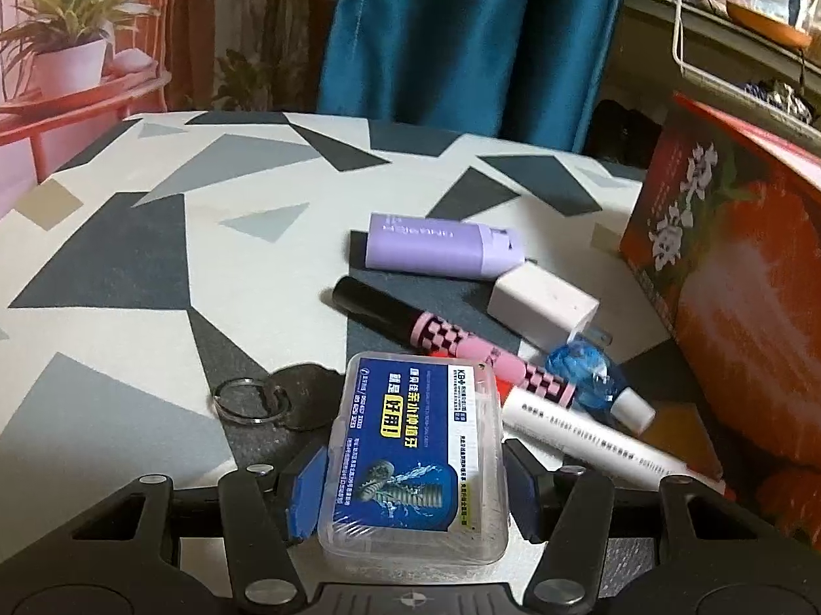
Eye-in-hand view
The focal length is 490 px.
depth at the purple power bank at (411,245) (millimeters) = 271
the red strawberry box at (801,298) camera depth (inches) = 7
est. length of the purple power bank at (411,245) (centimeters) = 9
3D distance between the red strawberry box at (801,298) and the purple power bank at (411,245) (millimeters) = 206
